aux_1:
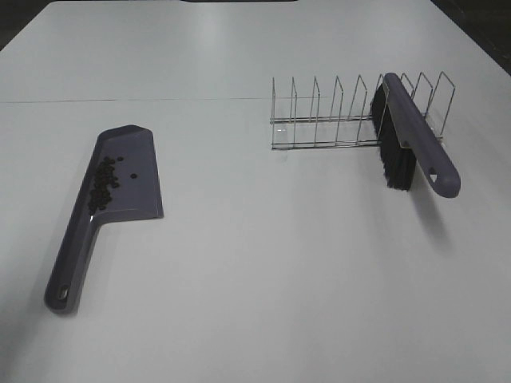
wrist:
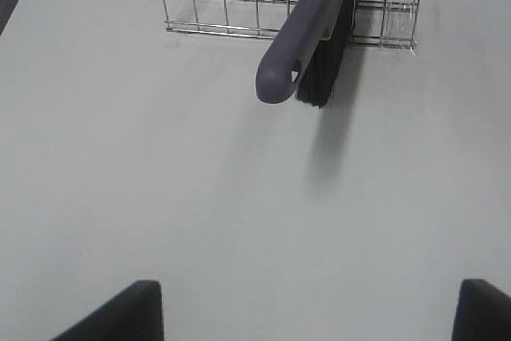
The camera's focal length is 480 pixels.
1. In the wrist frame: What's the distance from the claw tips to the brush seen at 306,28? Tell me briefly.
roughly 28.5 centimeters
